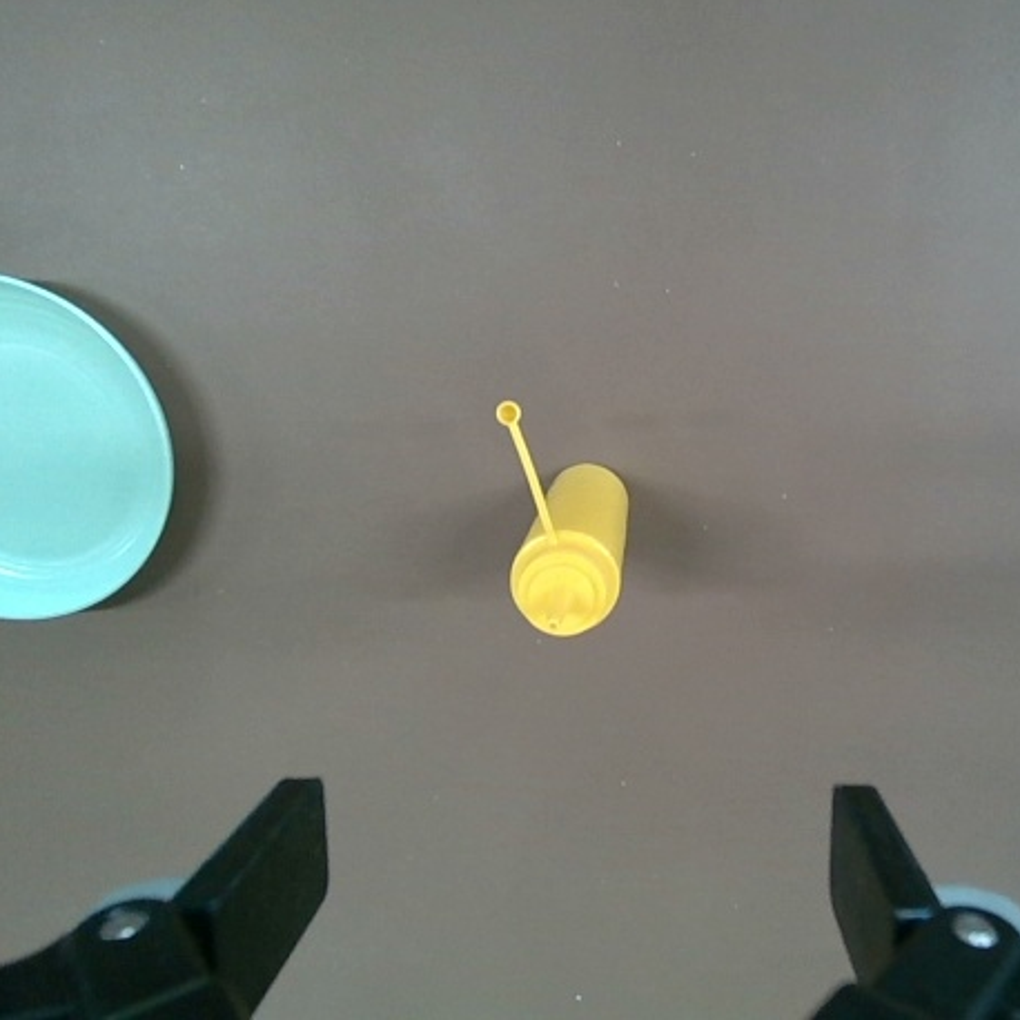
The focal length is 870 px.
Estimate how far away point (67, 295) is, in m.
0.482
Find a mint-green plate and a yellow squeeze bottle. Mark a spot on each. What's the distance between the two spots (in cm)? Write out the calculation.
Mint-green plate: pixel (45, 428), depth ≈ 49.5 cm
Yellow squeeze bottle: pixel (564, 580), depth ≈ 35.7 cm
Offset across the image ≈ 32.2 cm
Depth offset = 49.5 - 35.7 = 13.8 cm
Straight-line distance = √(offset across the image² + depth offset²) = √(32.2² + 13.8²) = 35.0 cm
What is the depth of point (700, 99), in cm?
45.3
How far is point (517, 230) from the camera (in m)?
0.470
